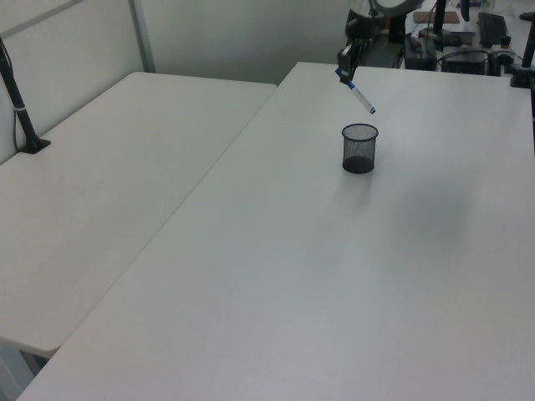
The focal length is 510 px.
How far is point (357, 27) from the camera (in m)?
1.148
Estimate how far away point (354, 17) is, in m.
1.145
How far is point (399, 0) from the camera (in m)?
0.967
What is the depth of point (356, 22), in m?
1.148
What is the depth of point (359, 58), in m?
1.235
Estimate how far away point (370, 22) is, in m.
1.143
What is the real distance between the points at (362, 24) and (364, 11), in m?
0.033
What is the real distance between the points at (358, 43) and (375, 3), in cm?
18.4
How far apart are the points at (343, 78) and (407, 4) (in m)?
0.304
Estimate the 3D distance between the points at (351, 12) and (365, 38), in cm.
6.8
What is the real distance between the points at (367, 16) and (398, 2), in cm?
15.3
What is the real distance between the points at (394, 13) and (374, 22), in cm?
15.6
